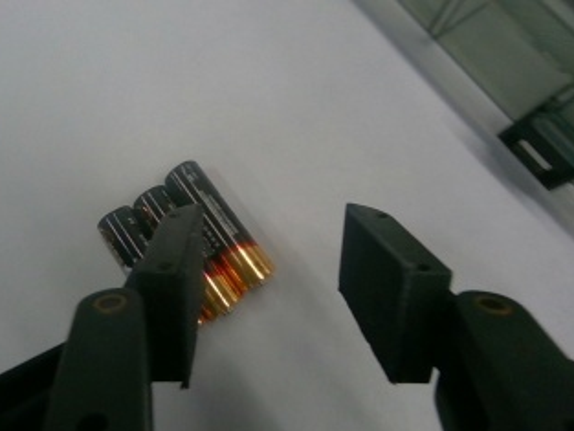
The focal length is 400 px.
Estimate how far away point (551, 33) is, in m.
0.12
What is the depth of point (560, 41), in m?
0.11
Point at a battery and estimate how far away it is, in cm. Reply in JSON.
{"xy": [237, 252], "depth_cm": 13.2}
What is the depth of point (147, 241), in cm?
13.6
